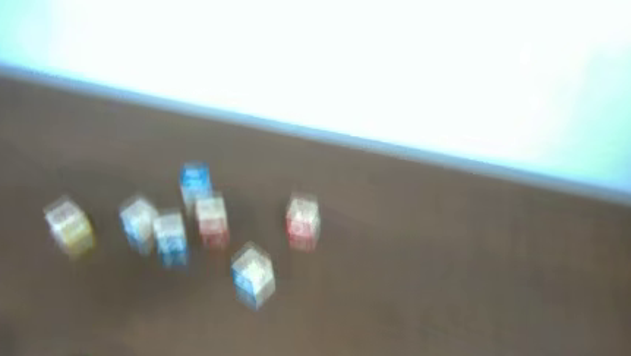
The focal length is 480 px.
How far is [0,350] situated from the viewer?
44.1 centimetres

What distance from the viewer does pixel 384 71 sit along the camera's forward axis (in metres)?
0.599

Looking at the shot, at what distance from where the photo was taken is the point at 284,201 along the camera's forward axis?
593 millimetres

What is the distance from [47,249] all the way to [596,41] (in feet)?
2.092

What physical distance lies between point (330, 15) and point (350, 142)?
0.180 meters

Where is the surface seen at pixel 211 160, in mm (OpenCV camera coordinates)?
(-138, -23, 639)

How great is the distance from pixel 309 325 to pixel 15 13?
1.990ft

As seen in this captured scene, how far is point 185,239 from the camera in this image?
1.741 ft

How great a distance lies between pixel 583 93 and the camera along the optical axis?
1.804 ft

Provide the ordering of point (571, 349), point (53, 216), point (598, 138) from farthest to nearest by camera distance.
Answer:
point (598, 138) → point (53, 216) → point (571, 349)

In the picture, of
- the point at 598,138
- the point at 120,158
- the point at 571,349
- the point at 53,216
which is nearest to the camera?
the point at 571,349

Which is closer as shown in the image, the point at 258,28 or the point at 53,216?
the point at 53,216

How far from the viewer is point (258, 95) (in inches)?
26.70

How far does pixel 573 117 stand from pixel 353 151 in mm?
277

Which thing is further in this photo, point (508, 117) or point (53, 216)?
point (508, 117)

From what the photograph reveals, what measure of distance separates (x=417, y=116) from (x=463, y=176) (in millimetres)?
102

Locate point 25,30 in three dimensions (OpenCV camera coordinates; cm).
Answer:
(-41.9, -21.3, 70.5)

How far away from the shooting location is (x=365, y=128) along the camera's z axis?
668 mm

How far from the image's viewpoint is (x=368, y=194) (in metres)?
0.607

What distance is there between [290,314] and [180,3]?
40.5 centimetres

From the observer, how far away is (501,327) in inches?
18.96

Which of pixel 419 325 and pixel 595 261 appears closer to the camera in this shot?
pixel 419 325

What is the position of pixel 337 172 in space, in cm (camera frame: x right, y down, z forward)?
(3.0, -0.7, 63.3)
